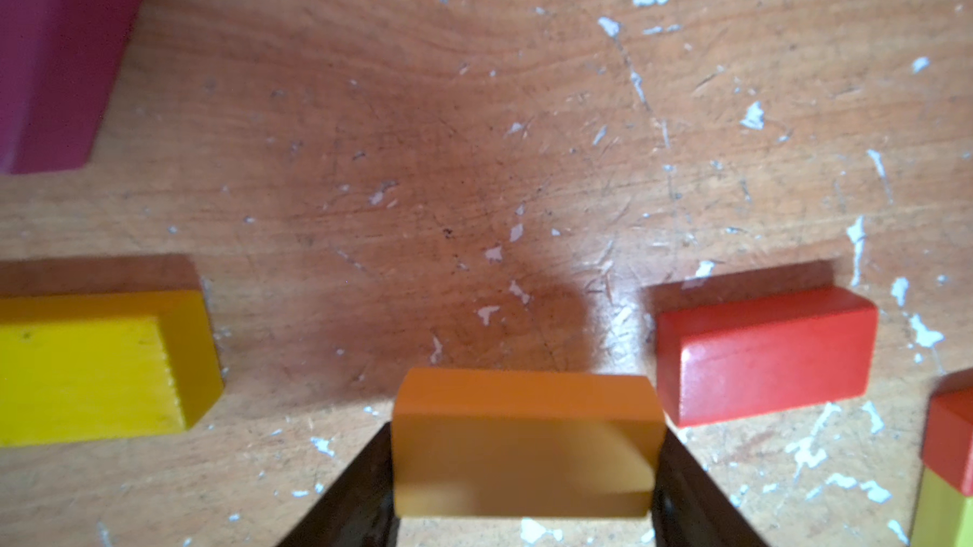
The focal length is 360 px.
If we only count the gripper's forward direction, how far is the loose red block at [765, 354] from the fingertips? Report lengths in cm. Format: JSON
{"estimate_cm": 1.4}
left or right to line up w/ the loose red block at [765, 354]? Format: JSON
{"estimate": "right"}
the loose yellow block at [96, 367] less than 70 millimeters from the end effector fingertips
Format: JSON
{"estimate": false}
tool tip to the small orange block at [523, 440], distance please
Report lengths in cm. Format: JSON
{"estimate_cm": 1.8}
